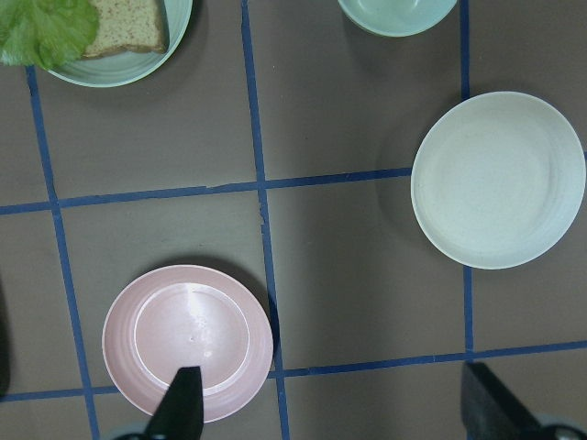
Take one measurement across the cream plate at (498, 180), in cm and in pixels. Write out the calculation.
Physical size: about 20.2 cm
Edge pixels: (433, 245), (563, 116)
Size in pixels = sqrt((563 - 433)^2 + (245 - 116)^2) = 183 px
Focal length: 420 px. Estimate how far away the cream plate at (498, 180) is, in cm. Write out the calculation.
Distance from the camera = focal length * physical size / size in pixels = 420 * 20.2 / 183 = 46.4 cm
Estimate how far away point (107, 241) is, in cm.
50.7
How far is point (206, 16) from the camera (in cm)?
46.7
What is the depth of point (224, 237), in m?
0.51
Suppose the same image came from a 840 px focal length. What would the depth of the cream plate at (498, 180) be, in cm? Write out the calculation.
Distance from the camera = focal length * physical size / size in pixels = 840 * 20.2 / 183 = 92.7 cm
